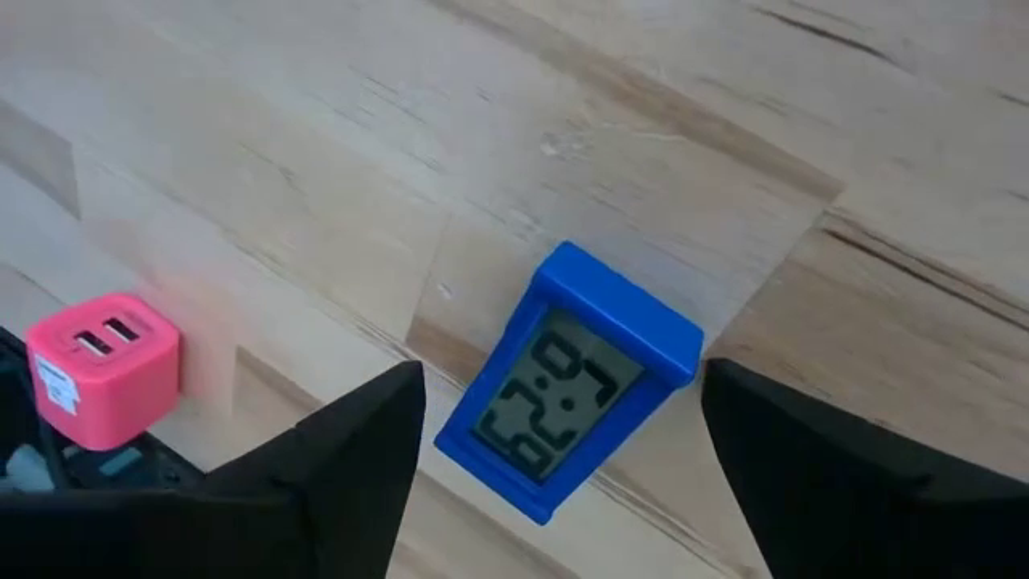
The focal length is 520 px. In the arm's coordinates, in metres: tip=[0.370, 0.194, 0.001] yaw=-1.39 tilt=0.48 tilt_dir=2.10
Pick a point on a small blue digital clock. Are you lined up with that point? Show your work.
Small blue digital clock: pixel (568, 381)
Spot straight below the gripper: (576, 375)
Error right in the image: about -0.001 m
Error up in the image: about 0.000 m
Image right, in the arm's axes = (cos(yaw), sin(yaw)) = (cos(-1.39), sin(-1.39)) = (0.180, -0.984)
Image up, in the arm's axes = (-sin(yaw), cos(yaw)) = (0.984, 0.180)
Move = error right * image right + error up * image up = -0.001 * (0.180, -0.984) + 0.000 * (0.984, 0.180) = (0.000, 0.001) m
Goal = tip + move = (0.370, 0.194) + (0.000, 0.001) = (0.370, 0.195) m
Length of the move = sqrt(0.000^2 + 0.001^2) = 0.001 m
Lined up (within 0.02 m)? 0.001 < 0.02, so yes
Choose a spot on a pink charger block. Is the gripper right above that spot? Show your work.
Pink charger block: pixel (100, 367)
Spot straight below the gripper: (576, 375)
Error right in the image: about -0.150 m
Error up in the image: about -0.033 m
Image right, in the arm's axes = (cos(yaw), sin(yaw)) = (cos(-1.39), sin(-1.39)) = (0.180, -0.984)
Image up, in the arm's axes = (-sin(yaw), cos(yaw)) = (0.984, 0.180)
Move = error right * image right + error up * image up = -0.150 * (0.180, -0.984) + (-0.033) * (0.984, 0.180) = (-0.059, 0.142) m
Goal = tip + move = (0.370, 0.194) + (-0.059, 0.142) = (0.311, 0.336) m
Length of the move = sqrt((-0.059)^2 + 0.142^2) = 0.154 m
Lined up (within 0.02 m)? 0.154 >= 0.02, so no
